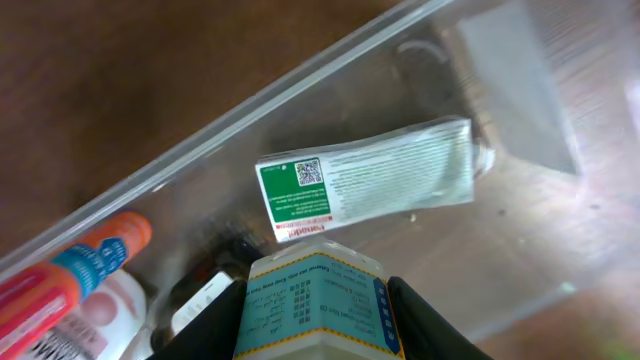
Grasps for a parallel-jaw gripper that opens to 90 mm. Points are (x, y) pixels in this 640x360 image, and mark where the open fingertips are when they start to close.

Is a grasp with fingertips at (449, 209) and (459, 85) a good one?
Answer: No

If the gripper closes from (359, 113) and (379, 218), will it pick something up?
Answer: Yes

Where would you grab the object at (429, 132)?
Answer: [[349, 234], [369, 100]]

